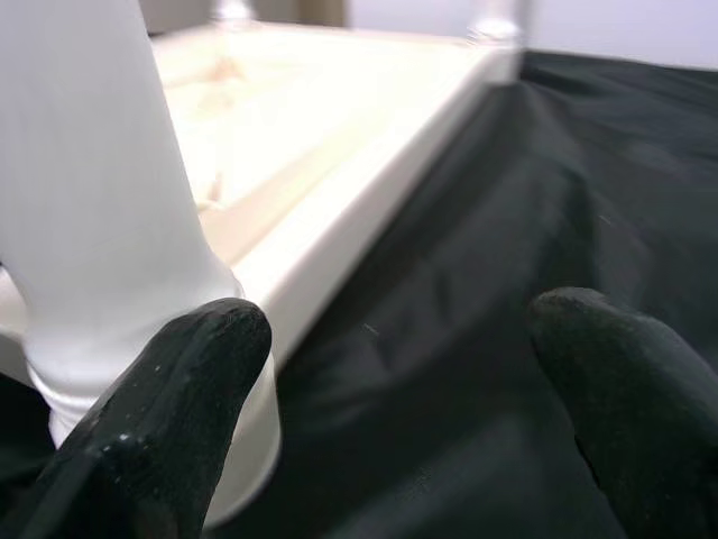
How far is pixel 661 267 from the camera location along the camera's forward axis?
21.6 cm

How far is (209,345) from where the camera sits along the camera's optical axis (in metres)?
0.074

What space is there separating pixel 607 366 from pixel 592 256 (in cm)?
16.9

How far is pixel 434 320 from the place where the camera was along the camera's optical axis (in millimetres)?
190

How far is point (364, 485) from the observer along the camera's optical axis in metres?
0.136

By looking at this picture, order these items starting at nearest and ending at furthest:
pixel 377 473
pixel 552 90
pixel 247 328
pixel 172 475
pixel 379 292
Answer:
pixel 172 475 → pixel 247 328 → pixel 377 473 → pixel 379 292 → pixel 552 90

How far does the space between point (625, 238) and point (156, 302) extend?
0.764 feet

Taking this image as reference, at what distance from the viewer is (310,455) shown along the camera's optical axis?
0.144m

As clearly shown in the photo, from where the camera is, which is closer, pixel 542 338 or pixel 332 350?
pixel 542 338

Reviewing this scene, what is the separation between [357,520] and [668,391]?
3.72 inches

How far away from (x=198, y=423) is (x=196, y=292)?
40 millimetres

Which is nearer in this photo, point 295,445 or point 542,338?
point 542,338

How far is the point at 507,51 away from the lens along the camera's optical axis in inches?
19.39

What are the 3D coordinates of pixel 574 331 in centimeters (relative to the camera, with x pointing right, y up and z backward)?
(4.0, -1.3, -8.4)

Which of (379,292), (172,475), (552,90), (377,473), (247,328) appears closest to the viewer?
(172,475)

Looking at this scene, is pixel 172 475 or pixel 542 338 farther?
pixel 542 338

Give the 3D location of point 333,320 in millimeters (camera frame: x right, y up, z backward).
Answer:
(-11, -24, -191)

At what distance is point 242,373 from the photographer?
8.2 cm

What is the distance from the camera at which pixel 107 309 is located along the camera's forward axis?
3.40 inches

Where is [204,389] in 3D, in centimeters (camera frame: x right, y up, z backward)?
(-2.3, -1.9, -6.9)

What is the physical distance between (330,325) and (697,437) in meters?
0.142

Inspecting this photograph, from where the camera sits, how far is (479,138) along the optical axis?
1.200 feet
